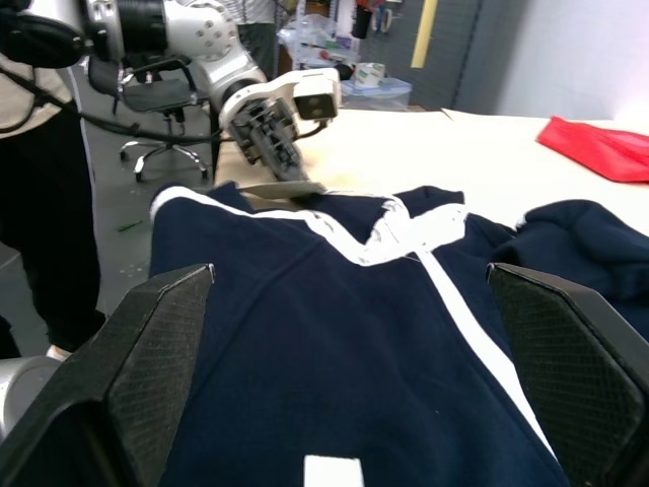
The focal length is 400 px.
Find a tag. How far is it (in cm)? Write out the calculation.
Pixel: (322, 471)
Edge pixels: (304, 471), (361, 471)
Apparent span = 361 - 304 = 57 px
True span ≈ 2.4 cm
Depth = focal length * true span / apparent span = 400 * 2.4 / 57 = 16.8 cm
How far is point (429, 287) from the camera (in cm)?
27.5
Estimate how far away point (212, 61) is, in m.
0.38
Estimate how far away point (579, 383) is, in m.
0.07
